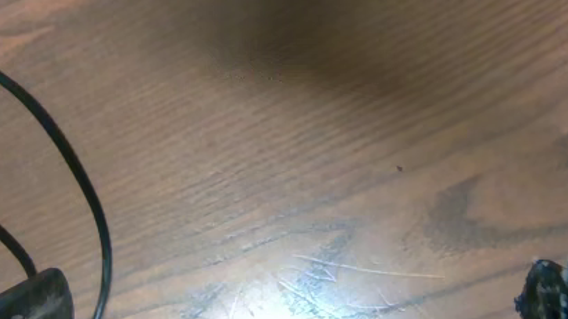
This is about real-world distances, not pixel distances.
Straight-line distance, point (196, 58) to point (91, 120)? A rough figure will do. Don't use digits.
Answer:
Seventy-two millimetres.
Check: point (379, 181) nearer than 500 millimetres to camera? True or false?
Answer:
True.
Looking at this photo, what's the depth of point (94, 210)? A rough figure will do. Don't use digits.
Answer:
Two hundred sixty-three millimetres.
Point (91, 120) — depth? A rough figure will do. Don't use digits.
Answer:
Two hundred sixty-four millimetres.
